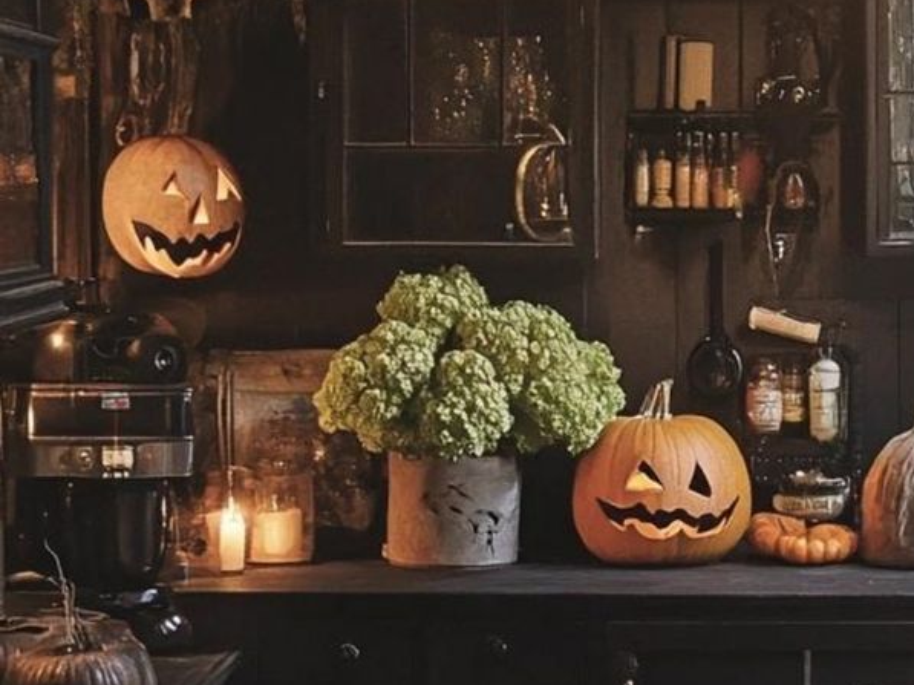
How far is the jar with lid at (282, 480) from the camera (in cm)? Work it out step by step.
Opposite edges: (282, 412), (282, 566)
Actual span ~ 30.1 cm
Apparent span = 566 - 412 = 154 px
Focal length ~ 2390 px
Depth = focal length * actual span / apparent span = 2390 * 30.1 / 154 = 467.1 cm
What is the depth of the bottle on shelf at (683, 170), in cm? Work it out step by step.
Opposite edges: (682, 130), (682, 210)
Actual span ~ 16.0 cm
Apparent span = 210 - 130 = 80 px
Depth = focal length * actual span / apparent span = 2390 * 16.0 / 80 = 478.0 cm
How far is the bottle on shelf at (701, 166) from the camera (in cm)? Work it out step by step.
Opposite edges: (701, 130), (700, 211)
Actual span ~ 16.1 cm
Apparent span = sqrt((701 - 700)**2 + (211 - 130)**2) = 81 px
Depth = focal length * actual span / apparent span = 2390 * 16.1 / 81 = 475.0 cm
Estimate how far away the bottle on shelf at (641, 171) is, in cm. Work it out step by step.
Opposite edges: (642, 141), (640, 210)
Actual span ~ 13.9 cm
Apparent span = sqrt((642 - 640)**2 + (210 - 141)**2) = 69 px
Depth = focal length * actual span / apparent span = 2390 * 13.9 / 69 = 481.5 cm
